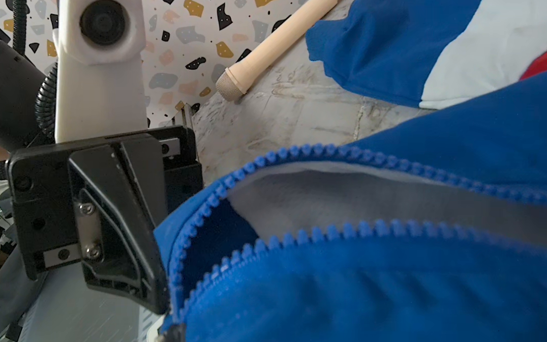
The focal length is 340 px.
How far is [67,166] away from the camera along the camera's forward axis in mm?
146

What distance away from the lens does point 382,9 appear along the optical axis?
388mm

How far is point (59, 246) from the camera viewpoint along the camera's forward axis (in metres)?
0.160

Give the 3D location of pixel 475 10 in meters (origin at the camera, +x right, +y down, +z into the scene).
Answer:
(0.168, -0.132, 0.341)

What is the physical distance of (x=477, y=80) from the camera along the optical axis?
295mm

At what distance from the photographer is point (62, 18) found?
4.80 inches

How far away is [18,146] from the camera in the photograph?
19.2 cm

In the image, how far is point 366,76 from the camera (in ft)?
1.218

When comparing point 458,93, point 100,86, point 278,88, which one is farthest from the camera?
point 278,88

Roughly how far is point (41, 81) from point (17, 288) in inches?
25.14

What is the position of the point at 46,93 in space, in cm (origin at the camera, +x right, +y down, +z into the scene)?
(-13.1, -4.2, 17.2)

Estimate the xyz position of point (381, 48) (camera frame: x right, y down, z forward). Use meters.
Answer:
(0.104, -0.118, 0.377)

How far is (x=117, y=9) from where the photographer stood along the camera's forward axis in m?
0.130

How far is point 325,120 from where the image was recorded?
1.317 ft

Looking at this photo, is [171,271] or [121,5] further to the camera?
[121,5]

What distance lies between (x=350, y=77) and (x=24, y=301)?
73.1cm

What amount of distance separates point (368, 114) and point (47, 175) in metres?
0.301

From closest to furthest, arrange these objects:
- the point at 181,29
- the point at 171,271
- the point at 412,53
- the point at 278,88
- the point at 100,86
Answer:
the point at 171,271 → the point at 100,86 → the point at 412,53 → the point at 278,88 → the point at 181,29

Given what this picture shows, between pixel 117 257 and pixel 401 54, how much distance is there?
0.312 meters

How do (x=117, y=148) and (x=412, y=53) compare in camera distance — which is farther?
(x=412, y=53)

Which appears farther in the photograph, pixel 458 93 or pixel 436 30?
pixel 436 30

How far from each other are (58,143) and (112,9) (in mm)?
71

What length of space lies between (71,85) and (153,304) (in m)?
0.104
